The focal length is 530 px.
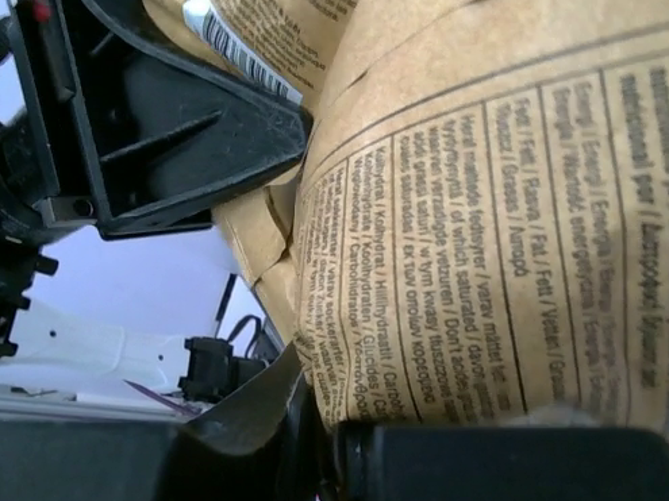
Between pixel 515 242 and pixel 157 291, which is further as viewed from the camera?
pixel 157 291

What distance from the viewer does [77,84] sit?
0.175 metres

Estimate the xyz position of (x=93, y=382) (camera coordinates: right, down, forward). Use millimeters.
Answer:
(-275, 152, 613)

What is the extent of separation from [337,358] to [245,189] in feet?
0.270

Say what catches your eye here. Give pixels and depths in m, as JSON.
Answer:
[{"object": "bag", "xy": [538, 205], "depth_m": 0.076}]

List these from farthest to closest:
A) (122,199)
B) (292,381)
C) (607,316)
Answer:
(122,199)
(292,381)
(607,316)

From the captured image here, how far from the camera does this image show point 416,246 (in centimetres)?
8.2

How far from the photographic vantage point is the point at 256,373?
0.321ft

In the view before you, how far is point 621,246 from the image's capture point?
2.82 inches

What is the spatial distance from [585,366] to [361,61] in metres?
0.072

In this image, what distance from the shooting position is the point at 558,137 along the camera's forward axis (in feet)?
0.248

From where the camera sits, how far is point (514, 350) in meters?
0.077

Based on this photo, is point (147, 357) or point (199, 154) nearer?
point (199, 154)

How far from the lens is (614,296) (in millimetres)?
73

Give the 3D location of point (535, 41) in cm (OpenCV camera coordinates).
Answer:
(3.1, -3.2, 7.9)

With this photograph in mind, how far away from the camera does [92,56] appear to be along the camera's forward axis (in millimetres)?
177

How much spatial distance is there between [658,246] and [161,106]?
146 mm
